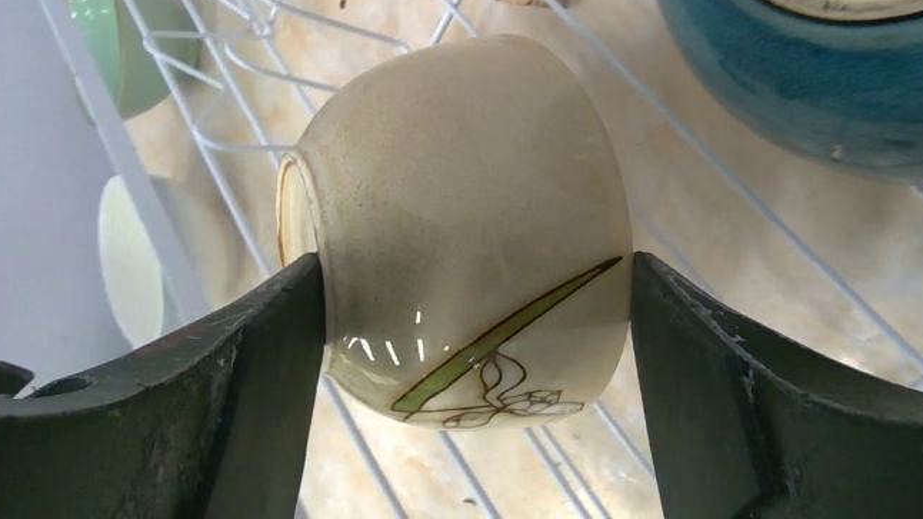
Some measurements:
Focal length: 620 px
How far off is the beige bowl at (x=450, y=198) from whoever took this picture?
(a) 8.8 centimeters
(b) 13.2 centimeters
(b)
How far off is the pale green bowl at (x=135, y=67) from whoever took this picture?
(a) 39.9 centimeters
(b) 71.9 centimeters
(a)
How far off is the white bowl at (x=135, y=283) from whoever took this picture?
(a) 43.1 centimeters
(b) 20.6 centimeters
(a)
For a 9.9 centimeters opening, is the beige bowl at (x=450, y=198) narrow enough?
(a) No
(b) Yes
(b)
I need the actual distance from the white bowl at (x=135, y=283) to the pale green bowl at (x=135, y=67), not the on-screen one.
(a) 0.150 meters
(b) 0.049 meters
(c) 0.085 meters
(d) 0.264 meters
(a)
